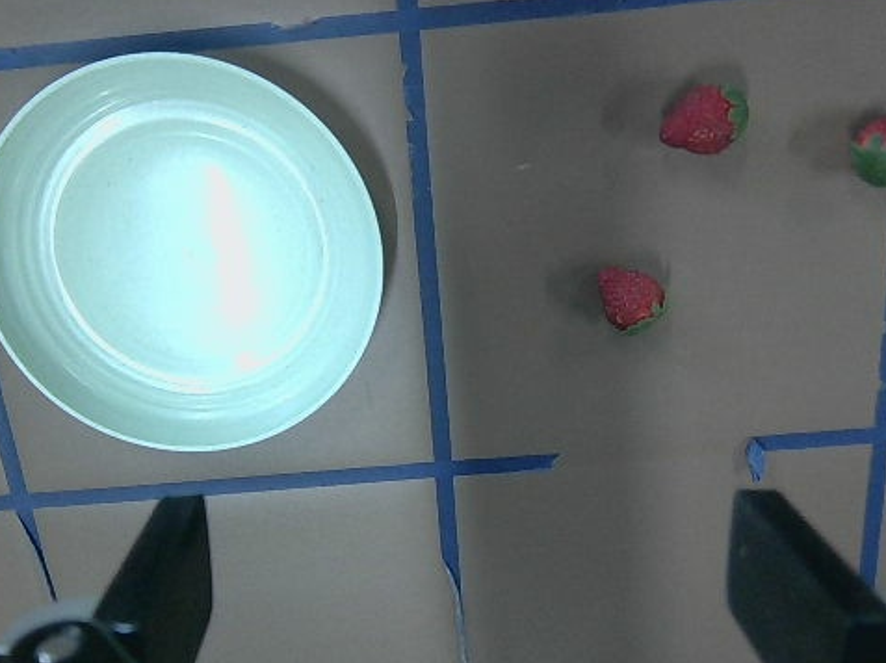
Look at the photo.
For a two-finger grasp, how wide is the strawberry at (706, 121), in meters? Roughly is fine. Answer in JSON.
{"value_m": 0.04}
